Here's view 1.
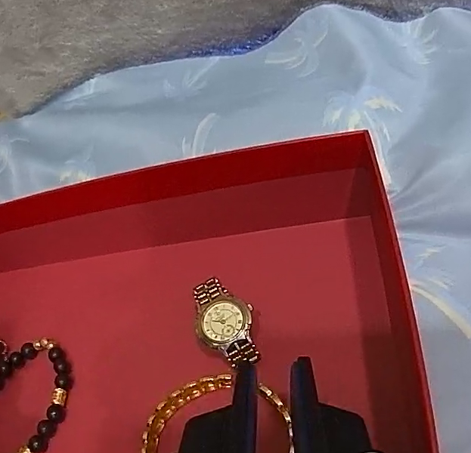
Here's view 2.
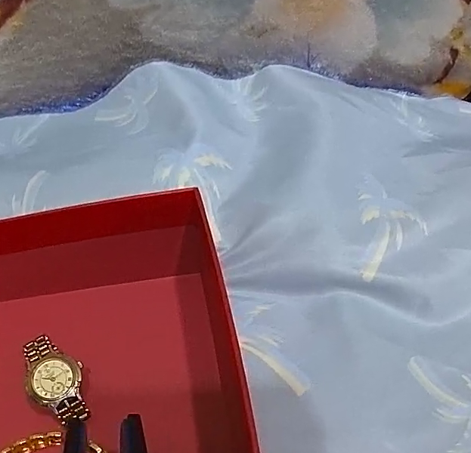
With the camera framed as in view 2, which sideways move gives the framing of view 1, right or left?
Left.
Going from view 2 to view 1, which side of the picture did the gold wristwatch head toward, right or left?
Right.
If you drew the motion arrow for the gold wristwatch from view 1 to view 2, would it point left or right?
Left.
